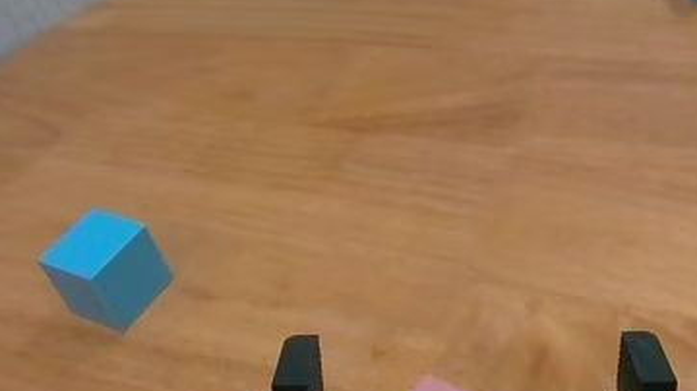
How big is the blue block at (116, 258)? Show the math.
Actual size ≈ 4.3 cm
Edges: (69, 307), (145, 230)
Size in the image = sqrt((145 - 69)^2 + (307 - 230)^2) = 108 px
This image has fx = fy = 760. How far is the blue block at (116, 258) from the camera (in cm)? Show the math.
Distance = focal length * actual size / size in the image = 760 * 4.3 / 108 = 30.3 cm
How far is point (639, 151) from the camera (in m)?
0.322
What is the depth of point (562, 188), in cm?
31.2
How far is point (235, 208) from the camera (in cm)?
33.6
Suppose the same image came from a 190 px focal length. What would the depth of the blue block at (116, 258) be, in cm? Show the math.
Distance = focal length * actual size / size in the image = 190 * 4.3 / 108 = 7.6 cm
